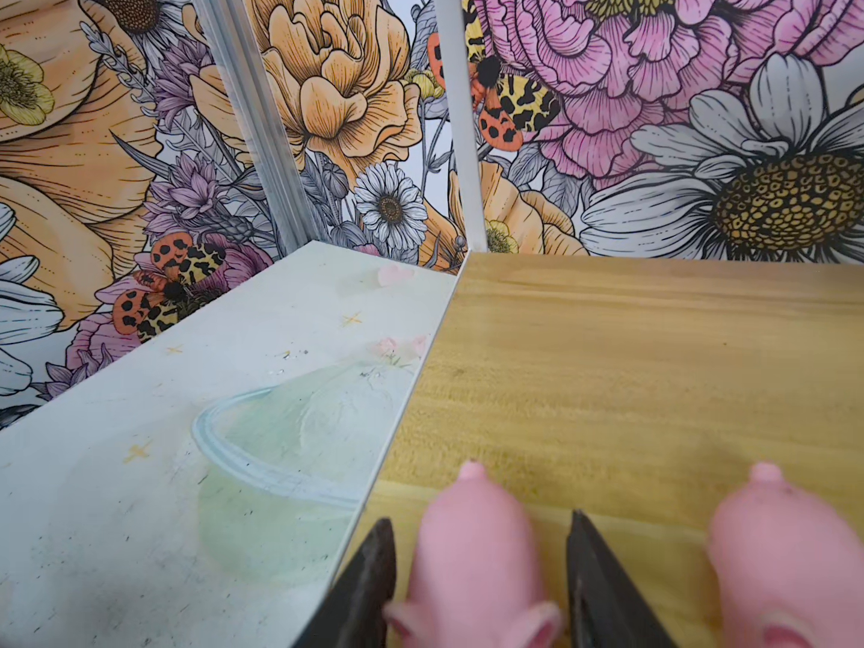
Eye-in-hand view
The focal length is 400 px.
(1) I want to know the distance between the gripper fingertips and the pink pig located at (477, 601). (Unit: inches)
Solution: 0.7 in from the fingertips.
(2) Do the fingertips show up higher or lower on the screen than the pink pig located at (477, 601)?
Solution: The fingertips are higher in the image.
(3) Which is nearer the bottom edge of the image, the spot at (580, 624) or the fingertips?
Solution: The spot at (580, 624) is closer to the bottom edge than the fingertips.
